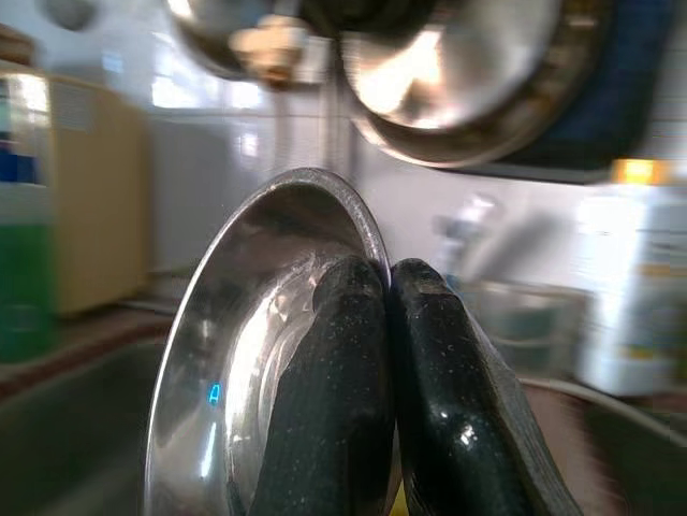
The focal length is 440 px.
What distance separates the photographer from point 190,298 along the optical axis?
0.196 metres

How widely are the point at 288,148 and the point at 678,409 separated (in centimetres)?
50.8

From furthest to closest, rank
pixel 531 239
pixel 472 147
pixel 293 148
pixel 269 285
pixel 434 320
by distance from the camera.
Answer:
pixel 293 148
pixel 531 239
pixel 472 147
pixel 269 285
pixel 434 320

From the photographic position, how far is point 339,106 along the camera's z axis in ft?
1.725

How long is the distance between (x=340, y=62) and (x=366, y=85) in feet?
0.161

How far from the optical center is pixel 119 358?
485mm

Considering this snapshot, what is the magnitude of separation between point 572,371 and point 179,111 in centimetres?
59.0

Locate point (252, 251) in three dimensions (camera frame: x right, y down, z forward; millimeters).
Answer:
(-39, 0, 188)

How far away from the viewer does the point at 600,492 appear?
27.8cm

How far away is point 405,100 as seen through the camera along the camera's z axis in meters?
0.457

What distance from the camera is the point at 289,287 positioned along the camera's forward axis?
18.6 centimetres

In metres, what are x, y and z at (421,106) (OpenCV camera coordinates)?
(0.082, -0.150, 0.450)

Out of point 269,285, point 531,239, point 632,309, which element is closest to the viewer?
point 269,285

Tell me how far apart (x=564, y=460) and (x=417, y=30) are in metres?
0.409

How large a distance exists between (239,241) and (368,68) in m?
0.354

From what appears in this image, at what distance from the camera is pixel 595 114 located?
1.383 ft

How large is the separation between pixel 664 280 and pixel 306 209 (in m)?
0.391

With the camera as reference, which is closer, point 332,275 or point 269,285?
point 332,275

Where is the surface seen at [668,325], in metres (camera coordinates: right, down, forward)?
(0.309, 0.070, 0.406)

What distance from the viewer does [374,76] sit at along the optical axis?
470mm

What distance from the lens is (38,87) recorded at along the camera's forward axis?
0.452 meters

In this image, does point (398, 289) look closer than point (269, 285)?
Yes
